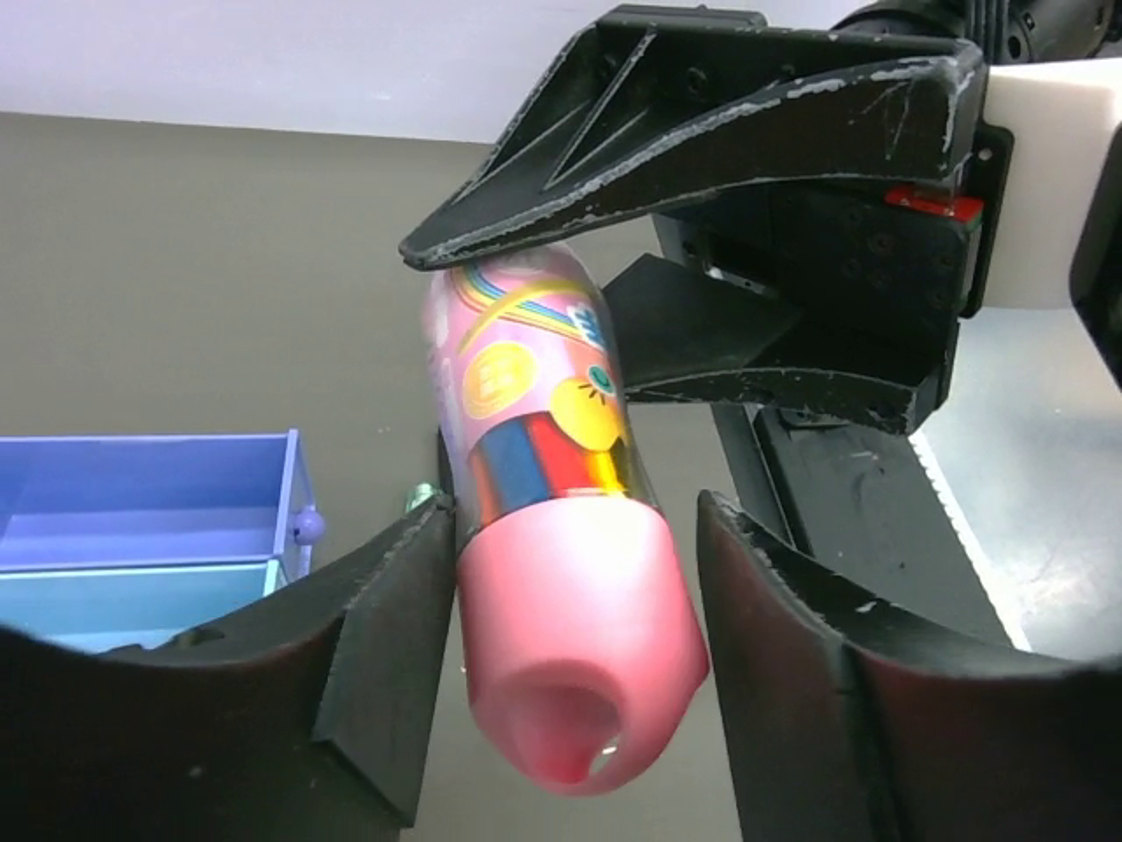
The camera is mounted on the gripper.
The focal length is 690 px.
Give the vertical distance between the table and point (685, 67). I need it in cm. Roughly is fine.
32 centimeters

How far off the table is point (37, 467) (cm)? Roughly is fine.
5 centimeters

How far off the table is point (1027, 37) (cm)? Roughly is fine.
33 centimeters

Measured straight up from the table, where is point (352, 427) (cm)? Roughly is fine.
0 centimeters

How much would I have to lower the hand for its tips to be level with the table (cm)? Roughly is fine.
26 centimeters

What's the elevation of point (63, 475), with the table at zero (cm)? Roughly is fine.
4 centimeters

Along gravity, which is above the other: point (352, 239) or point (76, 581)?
point (76, 581)

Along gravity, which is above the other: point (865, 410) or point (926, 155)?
point (926, 155)

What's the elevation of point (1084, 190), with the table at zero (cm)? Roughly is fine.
33 centimeters

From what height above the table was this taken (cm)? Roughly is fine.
39 centimeters

